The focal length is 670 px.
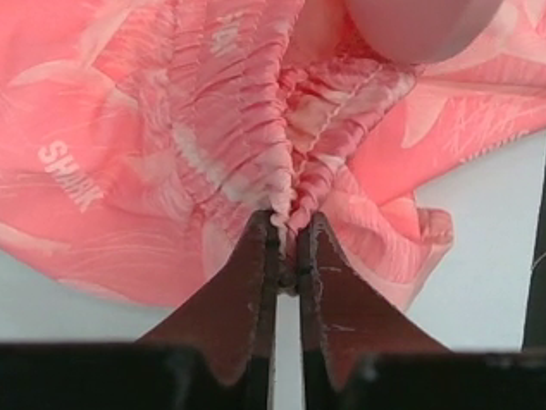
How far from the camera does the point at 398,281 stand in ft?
0.657

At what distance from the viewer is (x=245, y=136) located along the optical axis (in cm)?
16.0

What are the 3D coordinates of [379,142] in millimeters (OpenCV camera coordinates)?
(32, -20, 201)

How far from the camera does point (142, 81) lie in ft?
0.628

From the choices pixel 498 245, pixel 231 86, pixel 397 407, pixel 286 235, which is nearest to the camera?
pixel 397 407

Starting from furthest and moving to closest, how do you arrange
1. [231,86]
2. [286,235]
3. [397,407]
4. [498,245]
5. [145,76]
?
1. [498,245]
2. [145,76]
3. [231,86]
4. [286,235]
5. [397,407]

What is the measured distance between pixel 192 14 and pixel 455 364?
0.556 ft

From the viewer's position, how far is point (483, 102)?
7.96 inches

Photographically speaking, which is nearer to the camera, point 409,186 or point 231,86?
point 231,86

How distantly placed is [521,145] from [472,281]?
52mm

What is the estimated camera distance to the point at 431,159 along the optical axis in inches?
8.00

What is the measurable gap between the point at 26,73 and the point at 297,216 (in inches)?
3.89

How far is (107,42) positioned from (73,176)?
0.131 feet

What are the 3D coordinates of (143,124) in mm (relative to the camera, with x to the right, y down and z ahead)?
(-37, -23, 192)

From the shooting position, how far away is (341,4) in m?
0.186

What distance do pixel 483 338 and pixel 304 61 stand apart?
5.02 inches

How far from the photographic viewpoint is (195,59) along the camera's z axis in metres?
0.184

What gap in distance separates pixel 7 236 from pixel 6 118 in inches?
1.34

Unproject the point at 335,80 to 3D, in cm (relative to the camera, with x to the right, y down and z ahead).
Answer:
(1.7, -3.4, 17.6)

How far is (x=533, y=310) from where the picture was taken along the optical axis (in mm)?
244

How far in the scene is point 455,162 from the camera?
0.671ft

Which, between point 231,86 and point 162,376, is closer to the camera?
point 162,376

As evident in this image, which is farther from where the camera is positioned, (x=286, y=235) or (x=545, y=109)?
(x=545, y=109)
